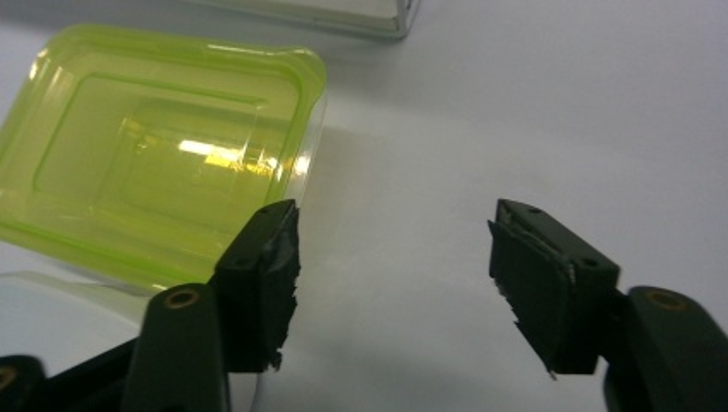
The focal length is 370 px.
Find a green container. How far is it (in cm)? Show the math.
Position in the image: (160, 133)
Edge pixels: (143, 285), (171, 36)
Size in pixels = √((171 - 143)² + (285 - 36)²) = 251 px
True size ≈ 14.4 cm
Depth = focal length · true size / size in pixels = 370 · 14.4 / 251 = 21.2 cm
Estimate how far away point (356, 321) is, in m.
0.176
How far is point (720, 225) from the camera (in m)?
0.161
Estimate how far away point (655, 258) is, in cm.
16.2
